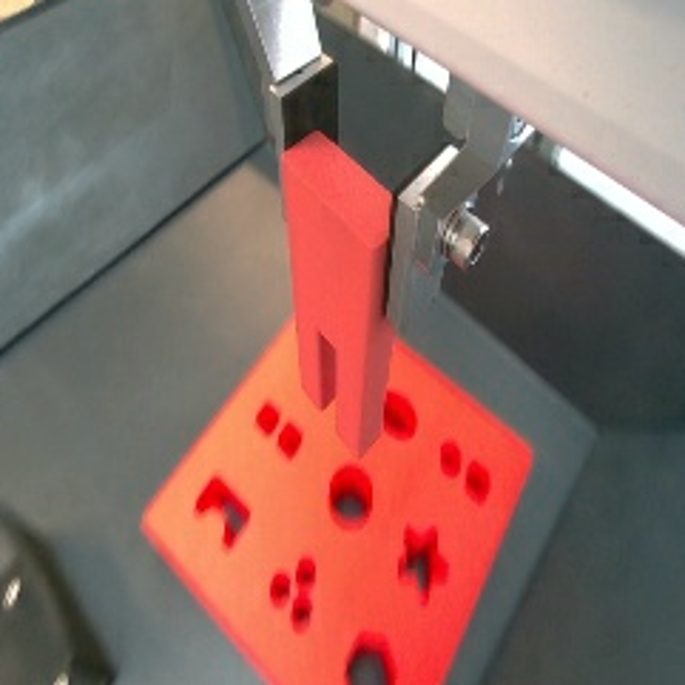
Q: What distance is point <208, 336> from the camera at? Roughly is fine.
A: 48 centimeters
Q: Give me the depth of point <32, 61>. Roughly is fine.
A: 47 centimeters
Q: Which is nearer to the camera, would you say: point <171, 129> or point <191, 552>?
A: point <191, 552>
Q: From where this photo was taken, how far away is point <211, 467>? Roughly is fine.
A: 36 centimeters
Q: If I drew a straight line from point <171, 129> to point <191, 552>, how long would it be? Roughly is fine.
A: 40 centimeters
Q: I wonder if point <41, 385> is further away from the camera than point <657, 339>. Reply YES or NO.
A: YES
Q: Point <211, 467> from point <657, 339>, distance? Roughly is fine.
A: 38 centimeters
